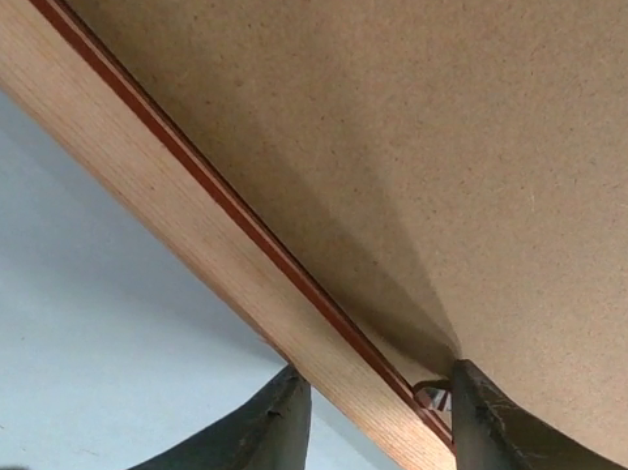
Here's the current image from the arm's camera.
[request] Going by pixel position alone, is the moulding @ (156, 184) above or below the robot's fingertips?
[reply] Above
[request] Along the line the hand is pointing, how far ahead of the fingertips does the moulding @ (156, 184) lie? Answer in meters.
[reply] 0.006 meters
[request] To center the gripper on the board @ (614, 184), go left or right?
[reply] Right
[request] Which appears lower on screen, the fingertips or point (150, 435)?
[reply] Point (150, 435)
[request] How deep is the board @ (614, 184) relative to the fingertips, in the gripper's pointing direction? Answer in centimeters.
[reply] 2.4 centimeters
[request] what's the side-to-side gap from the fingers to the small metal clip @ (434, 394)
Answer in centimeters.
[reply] Right 1.4 centimeters
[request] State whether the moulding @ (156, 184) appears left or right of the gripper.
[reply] Left
